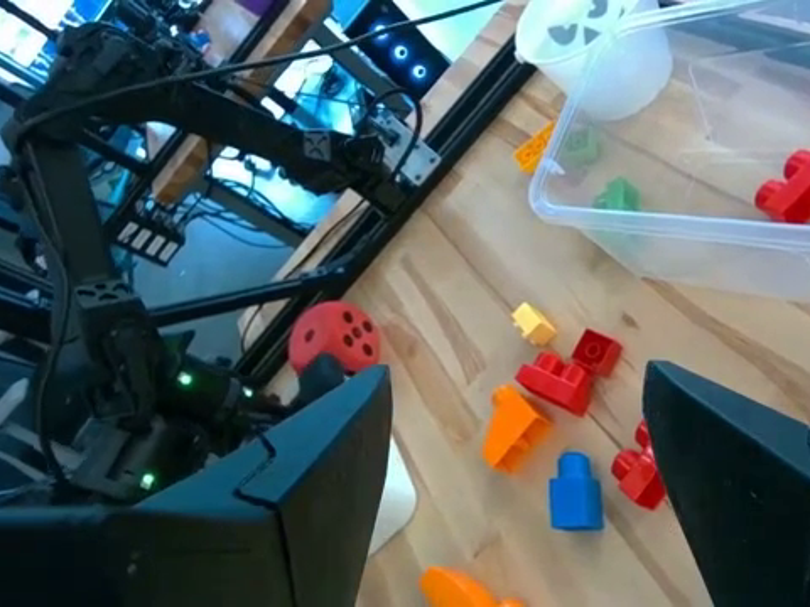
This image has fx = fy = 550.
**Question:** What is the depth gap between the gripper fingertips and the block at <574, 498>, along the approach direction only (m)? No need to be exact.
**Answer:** 0.25 meters along the approach axis.

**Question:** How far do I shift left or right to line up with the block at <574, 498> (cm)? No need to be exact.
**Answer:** About 7 centimeters right, I think.

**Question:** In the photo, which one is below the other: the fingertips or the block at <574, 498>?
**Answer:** The block at <574, 498> appears below the fingertips in the photo.

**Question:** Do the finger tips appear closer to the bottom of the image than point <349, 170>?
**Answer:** Yes.

